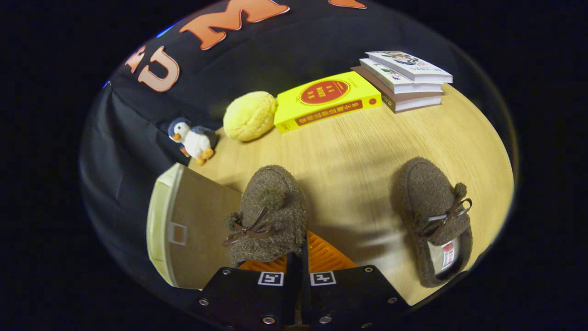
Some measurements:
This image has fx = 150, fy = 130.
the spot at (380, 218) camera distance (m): 0.186
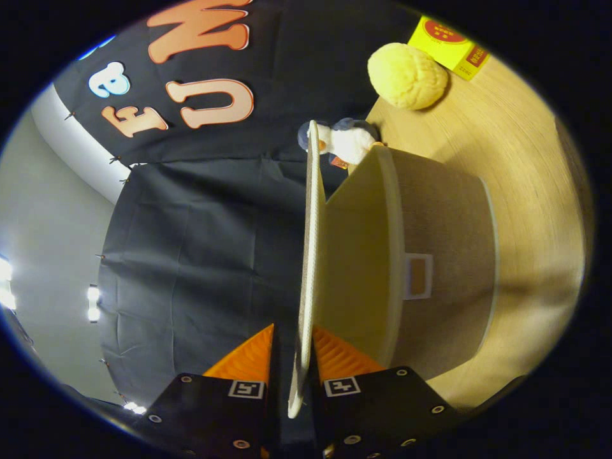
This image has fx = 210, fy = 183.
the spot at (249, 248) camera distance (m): 0.882
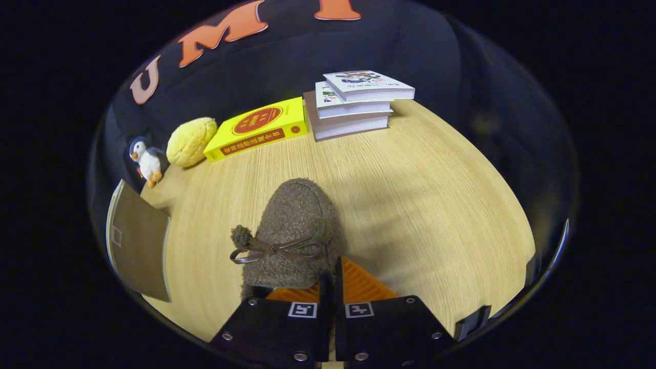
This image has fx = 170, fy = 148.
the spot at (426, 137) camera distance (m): 0.276
